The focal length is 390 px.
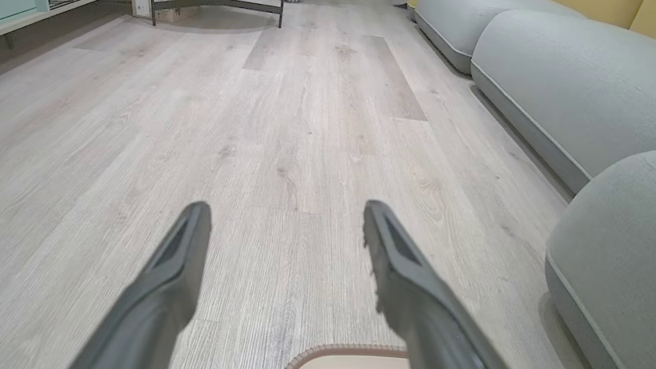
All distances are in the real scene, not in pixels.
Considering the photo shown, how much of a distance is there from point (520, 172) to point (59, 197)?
123.4cm

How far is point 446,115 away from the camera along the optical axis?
4.963 feet

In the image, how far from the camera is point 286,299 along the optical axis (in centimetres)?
69.6

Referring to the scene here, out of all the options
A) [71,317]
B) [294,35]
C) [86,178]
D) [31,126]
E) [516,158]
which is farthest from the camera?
[294,35]

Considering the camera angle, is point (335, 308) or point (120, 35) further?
point (120, 35)

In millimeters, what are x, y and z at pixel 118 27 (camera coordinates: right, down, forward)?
(-1086, -817, 1896)

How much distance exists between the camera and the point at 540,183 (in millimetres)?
1177

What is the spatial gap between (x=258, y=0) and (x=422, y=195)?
8.267 feet

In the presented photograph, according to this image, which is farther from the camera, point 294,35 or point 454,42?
point 294,35

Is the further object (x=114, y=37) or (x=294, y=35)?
(x=294, y=35)

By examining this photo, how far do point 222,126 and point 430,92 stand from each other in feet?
3.15

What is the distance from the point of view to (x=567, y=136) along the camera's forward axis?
1.09 metres

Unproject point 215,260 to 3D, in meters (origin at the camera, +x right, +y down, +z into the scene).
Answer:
(-0.216, 0.145, 0.740)

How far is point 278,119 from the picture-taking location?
4.180 feet

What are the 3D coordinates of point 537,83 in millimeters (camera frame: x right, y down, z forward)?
(667, -326, 1278)

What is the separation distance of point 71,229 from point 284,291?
446mm

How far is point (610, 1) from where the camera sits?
177.5cm

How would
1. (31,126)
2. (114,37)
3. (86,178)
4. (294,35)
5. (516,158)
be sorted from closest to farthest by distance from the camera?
(86,178)
(31,126)
(516,158)
(114,37)
(294,35)

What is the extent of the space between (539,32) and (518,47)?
80 mm

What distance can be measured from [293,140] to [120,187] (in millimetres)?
499

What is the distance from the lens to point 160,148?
3.386 ft

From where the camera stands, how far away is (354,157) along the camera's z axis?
1141 millimetres

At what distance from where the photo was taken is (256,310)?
0.67 meters
